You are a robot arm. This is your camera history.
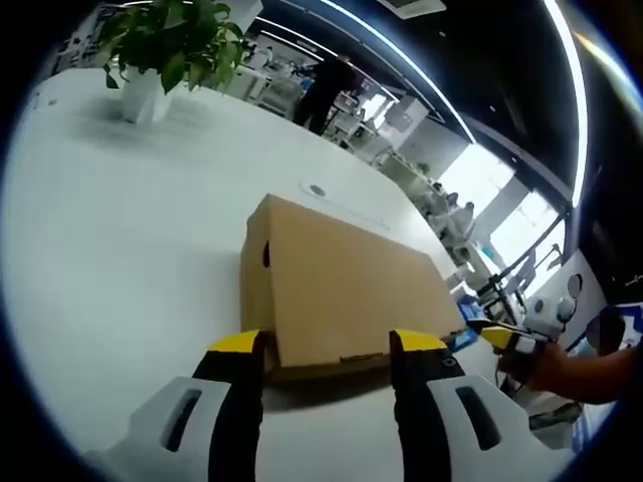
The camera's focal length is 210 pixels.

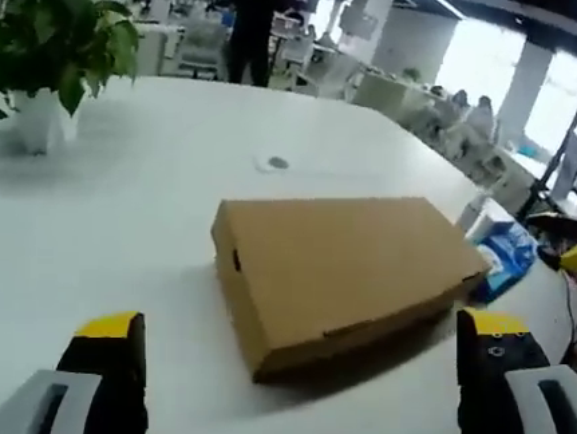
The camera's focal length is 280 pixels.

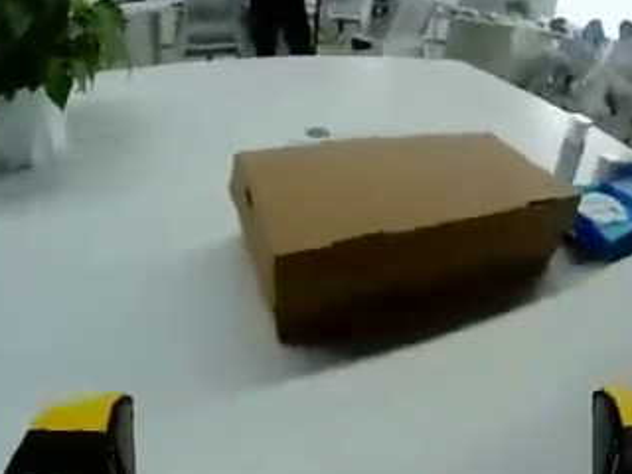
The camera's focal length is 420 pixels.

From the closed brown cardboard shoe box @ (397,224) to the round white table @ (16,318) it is 35.3 cm.
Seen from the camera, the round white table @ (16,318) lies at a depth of 31.1 cm.
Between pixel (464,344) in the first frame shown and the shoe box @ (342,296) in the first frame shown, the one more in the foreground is the shoe box @ (342,296) in the first frame shown.
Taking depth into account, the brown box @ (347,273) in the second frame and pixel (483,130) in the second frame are 385.6 cm apart.
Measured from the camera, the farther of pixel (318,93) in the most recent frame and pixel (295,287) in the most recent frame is pixel (318,93) in the most recent frame.
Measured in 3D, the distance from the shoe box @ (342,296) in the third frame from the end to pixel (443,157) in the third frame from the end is 597.6 cm.
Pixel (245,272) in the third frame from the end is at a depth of 19.7 cm.
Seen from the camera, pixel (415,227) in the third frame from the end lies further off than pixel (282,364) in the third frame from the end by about 69.5 cm.
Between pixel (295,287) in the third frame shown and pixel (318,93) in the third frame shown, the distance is 65.7 cm.
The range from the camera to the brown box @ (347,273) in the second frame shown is 23.5 cm.
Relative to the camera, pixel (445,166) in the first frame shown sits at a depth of 471.0 cm.
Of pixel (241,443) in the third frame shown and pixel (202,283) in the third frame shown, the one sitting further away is pixel (202,283) in the third frame shown.
